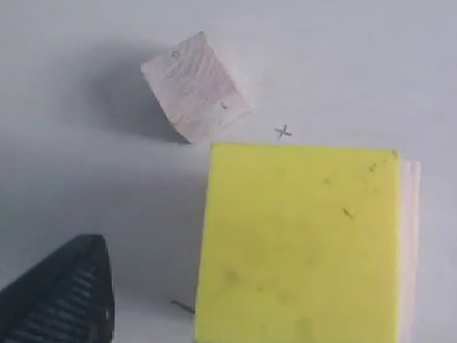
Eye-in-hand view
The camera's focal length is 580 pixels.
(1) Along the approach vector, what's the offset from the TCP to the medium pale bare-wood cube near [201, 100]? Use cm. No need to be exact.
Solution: About 18 cm.
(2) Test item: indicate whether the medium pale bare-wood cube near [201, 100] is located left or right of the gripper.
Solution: Left.
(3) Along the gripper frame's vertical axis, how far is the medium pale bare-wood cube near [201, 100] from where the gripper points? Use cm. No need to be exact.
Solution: 3 cm down.
